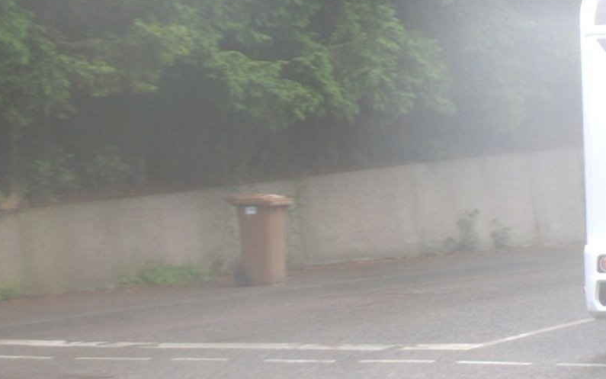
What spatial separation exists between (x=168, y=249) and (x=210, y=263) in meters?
0.71

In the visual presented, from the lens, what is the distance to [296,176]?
1212 inches

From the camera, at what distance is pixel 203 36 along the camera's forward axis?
84.5ft

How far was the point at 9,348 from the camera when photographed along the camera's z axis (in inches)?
814

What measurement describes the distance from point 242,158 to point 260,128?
0.42 m

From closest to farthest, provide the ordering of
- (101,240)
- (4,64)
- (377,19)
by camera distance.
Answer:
1. (4,64)
2. (101,240)
3. (377,19)

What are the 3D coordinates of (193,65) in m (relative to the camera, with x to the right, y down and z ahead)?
(-1.08, -1.21, 25.86)

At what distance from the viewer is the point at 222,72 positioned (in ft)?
88.9

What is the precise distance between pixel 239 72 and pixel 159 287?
240cm

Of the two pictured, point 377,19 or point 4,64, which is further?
point 377,19

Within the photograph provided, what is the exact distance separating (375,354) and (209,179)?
10.1m

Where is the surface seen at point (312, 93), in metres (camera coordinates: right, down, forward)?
(0.10, -1.02, 27.79)

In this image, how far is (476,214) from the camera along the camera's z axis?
33.9 m

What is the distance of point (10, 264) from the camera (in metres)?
25.0

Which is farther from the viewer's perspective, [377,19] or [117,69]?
[377,19]

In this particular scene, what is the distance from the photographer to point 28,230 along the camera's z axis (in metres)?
25.5

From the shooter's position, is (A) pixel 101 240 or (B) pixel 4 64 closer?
(B) pixel 4 64

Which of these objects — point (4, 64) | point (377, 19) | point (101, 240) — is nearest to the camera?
point (4, 64)

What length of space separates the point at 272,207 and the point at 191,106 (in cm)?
214

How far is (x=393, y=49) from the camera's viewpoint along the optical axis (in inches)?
1144

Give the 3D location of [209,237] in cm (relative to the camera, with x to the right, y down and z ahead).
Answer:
(-102, 52, 2849)

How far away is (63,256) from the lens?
25970mm

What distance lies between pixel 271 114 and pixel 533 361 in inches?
374
